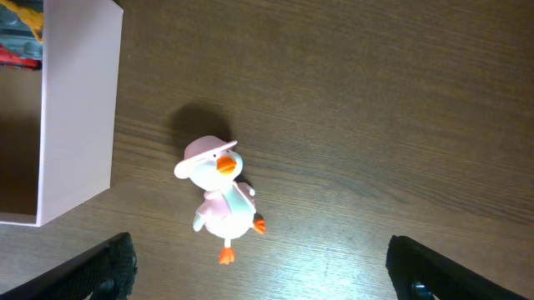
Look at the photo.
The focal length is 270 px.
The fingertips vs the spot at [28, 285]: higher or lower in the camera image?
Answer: Higher.
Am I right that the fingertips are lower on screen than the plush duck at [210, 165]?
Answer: Yes.
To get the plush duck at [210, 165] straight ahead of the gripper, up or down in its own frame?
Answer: Down.
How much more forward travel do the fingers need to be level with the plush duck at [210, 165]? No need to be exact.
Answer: 148 mm.
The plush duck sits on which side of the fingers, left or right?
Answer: Left.
